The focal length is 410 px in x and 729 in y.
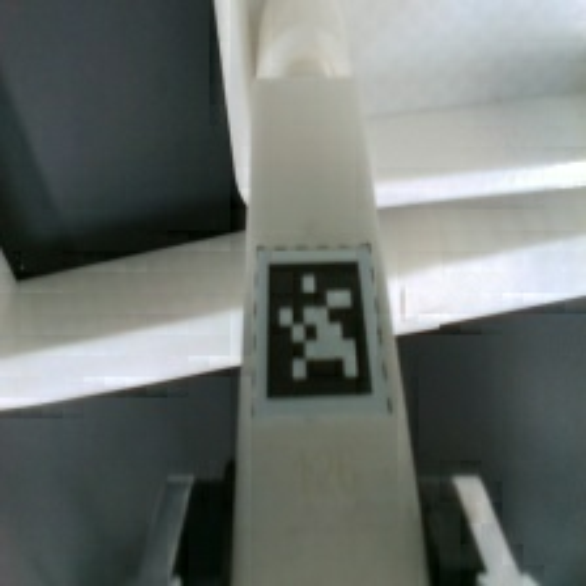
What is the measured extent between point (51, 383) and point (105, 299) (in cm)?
3.4

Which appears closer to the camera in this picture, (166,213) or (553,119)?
(553,119)

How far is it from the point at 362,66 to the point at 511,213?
6.9cm

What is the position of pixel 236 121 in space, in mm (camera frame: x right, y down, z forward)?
(-21, -33, 147)

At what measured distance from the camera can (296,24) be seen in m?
0.14

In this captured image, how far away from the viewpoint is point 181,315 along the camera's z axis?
0.18m

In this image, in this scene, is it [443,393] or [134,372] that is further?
[443,393]

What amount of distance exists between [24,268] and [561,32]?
24.4cm

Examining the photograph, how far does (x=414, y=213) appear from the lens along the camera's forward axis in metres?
0.18

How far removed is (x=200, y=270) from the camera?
190 mm

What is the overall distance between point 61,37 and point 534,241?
19.0cm

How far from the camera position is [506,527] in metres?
0.31

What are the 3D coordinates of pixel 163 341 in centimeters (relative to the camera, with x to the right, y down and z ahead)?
(-5.9, 1.3, 18.3)

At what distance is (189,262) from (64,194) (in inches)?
2.29

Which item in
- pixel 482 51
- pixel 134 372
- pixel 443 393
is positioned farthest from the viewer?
pixel 443 393

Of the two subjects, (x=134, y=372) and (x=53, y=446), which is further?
(x=53, y=446)

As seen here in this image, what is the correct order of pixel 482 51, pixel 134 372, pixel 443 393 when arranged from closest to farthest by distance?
1. pixel 482 51
2. pixel 134 372
3. pixel 443 393

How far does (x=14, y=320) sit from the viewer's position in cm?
19.6

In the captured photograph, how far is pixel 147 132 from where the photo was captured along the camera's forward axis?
0.18 m

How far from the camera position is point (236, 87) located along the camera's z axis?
146 millimetres

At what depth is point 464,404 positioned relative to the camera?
0.25 meters

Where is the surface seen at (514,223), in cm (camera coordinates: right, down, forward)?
(8.7, -1.5, 16.7)

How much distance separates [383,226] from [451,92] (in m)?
0.04
